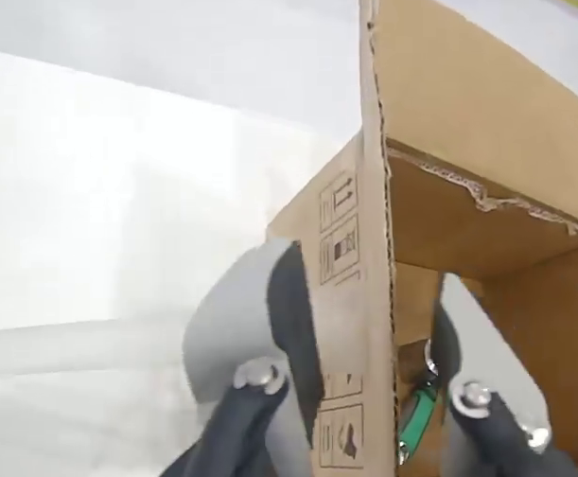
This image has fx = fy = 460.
Q1. Given 87 centimetres, is the spot at pixel x=411, y=239 nearer the camera than that?
A1. yes

Q2. How far from the camera would you say the spot at pixel x=395, y=38 is?
A2. 31.8 centimetres

Q3. Say which is more distant from the camera: the spot at pixel x=401, y=372 or the spot at pixel x=123, y=311.
A3. the spot at pixel x=401, y=372

Q4. Along the viewing direction, how far away is the spot at pixel x=266, y=49?
A4. 141.6 centimetres

Q5. Can you measure the spot at pixel x=560, y=415 to the spot at pixel x=401, y=372?
A5. 16.9 centimetres

